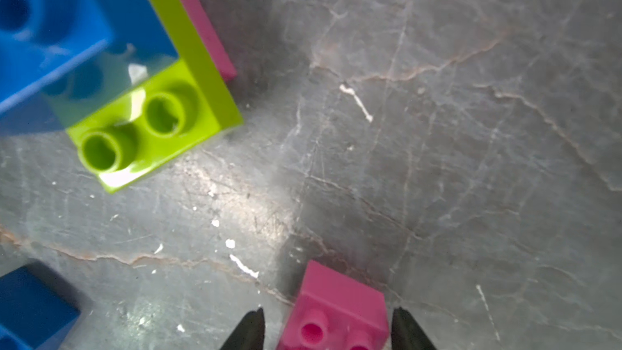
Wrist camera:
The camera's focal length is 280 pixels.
Operator: If someone said the camera shows the square blue brick near 25,60 on the gripper's right, would you disagree or agree?
Robot: Disagree
Operator: If both were identical tools, which would look smaller to this wrist camera, the pink square brick near 334,336 or the square blue brick near 25,60?
Robot: The pink square brick
Operator: If the square blue brick near 25,60 must leave the photo by the nearest side, which way does it travel, left or right?
Robot: Left
